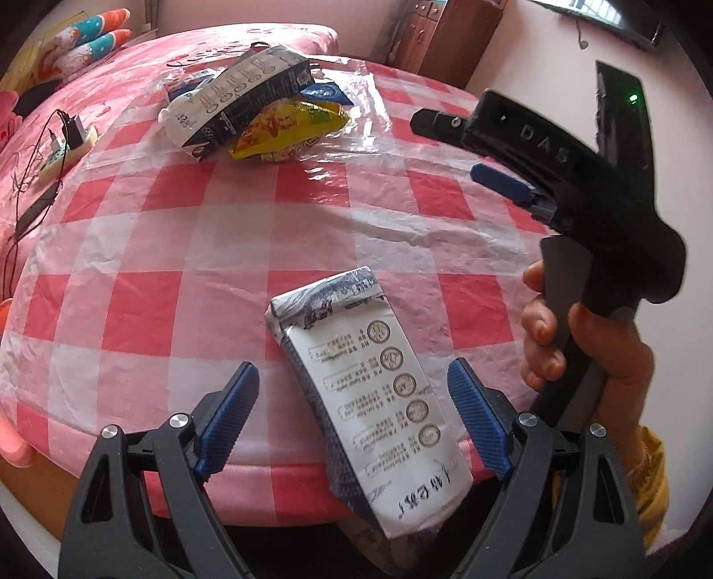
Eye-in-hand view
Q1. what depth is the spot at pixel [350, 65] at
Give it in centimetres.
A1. 35.0 centimetres.

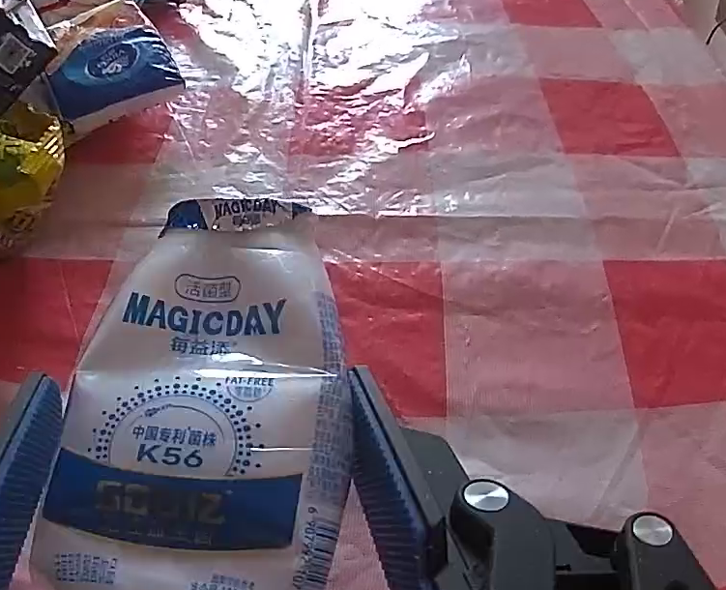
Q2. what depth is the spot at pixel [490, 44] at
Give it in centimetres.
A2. 28.2 centimetres.

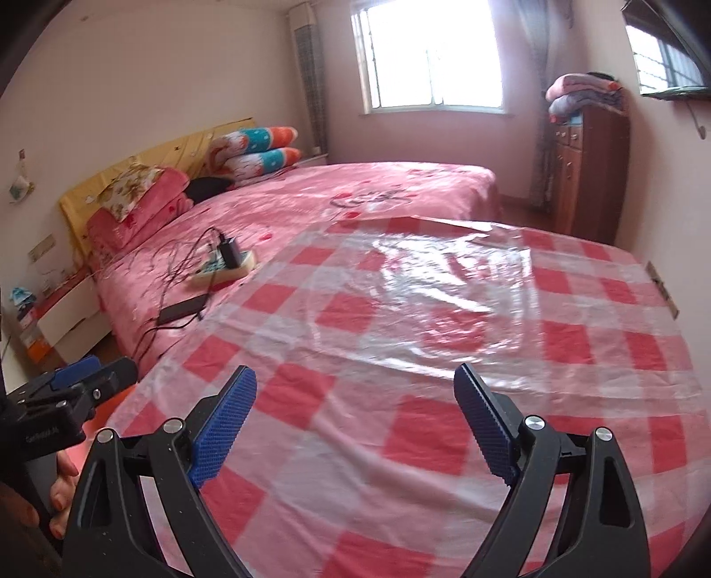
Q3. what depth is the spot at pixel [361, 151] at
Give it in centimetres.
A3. 265.8 centimetres.

